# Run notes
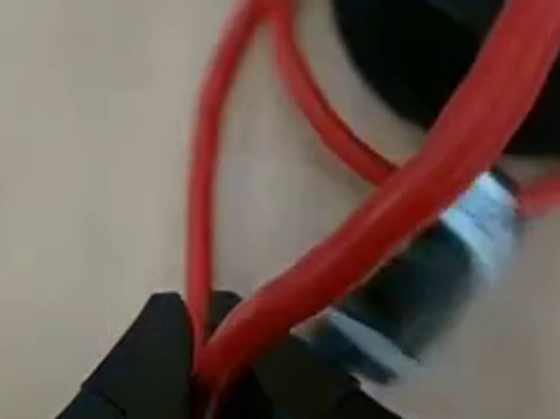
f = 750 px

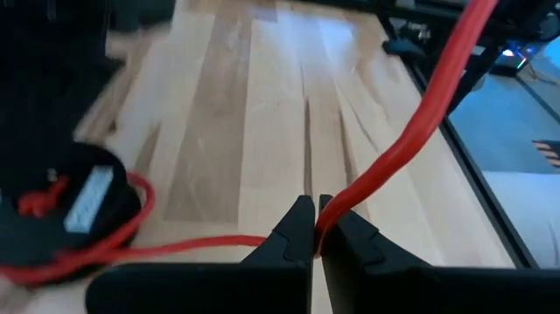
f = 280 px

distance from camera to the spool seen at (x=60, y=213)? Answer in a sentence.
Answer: The photo places the spool seen at (x=60, y=213) at a depth of 138 mm.
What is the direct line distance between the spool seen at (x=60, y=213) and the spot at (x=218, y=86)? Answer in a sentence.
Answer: The vector from the spool seen at (x=60, y=213) to the spot at (x=218, y=86) has a length of 157 mm.
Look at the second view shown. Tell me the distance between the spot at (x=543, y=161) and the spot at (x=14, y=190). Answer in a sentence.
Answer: As the crow flies, the spot at (x=543, y=161) to the spot at (x=14, y=190) is 1925 mm.
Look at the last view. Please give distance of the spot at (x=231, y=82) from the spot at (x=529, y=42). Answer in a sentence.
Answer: The direct distance between the spot at (x=231, y=82) and the spot at (x=529, y=42) works out to 519 mm.
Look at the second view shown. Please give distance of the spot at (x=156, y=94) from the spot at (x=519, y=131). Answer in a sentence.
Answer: The distance of the spot at (x=156, y=94) from the spot at (x=519, y=131) is about 1947 mm.
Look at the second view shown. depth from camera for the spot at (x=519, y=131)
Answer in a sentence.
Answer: In camera coordinates, the spot at (x=519, y=131) has a depth of 1556 mm.
